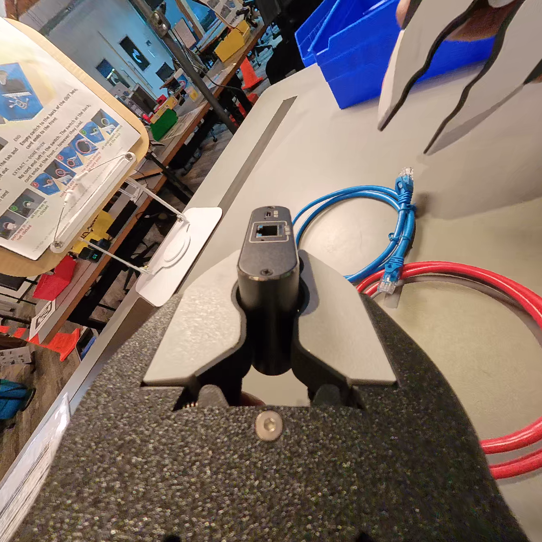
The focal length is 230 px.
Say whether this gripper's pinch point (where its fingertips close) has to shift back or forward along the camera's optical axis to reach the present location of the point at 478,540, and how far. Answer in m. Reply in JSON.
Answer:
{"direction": "back", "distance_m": 0.107}

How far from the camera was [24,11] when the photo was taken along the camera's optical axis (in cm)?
424.8

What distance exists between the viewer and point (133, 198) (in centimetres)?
155.3

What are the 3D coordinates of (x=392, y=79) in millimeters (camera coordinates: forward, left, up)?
(162, -87, 137)

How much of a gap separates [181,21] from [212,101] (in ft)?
16.42

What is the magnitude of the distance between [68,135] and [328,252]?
1.503ft

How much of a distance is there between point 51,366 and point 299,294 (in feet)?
13.38

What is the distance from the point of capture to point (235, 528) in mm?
37

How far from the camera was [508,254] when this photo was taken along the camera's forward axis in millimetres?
174

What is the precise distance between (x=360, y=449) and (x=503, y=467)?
141 millimetres

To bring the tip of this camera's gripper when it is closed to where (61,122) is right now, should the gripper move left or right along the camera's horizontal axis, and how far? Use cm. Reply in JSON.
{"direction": "left", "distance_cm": 33.6}

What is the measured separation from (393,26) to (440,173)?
7.93 inches

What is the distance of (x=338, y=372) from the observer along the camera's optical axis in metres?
0.06

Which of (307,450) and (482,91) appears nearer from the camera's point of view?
(307,450)

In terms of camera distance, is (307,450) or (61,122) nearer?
(307,450)

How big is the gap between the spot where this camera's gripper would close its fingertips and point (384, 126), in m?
0.15

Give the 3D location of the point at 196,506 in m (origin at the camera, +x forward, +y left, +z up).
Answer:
(0.039, 0.013, -0.041)

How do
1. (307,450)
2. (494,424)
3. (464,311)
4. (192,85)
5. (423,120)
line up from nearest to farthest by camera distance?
(307,450), (494,424), (464,311), (423,120), (192,85)

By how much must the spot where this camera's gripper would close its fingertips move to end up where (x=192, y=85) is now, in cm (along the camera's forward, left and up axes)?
(167.3, 63.0, 146.8)

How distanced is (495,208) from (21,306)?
7414 mm

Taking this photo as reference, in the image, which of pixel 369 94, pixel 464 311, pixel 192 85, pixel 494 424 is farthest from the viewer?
pixel 192 85

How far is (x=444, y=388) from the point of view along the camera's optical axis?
0.199 feet

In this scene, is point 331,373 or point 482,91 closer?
point 331,373

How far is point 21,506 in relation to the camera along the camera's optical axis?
0.35 meters

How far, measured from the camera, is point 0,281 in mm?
1892

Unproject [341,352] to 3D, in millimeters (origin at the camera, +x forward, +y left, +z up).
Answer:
(70, -22, -25)

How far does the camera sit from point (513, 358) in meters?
0.15
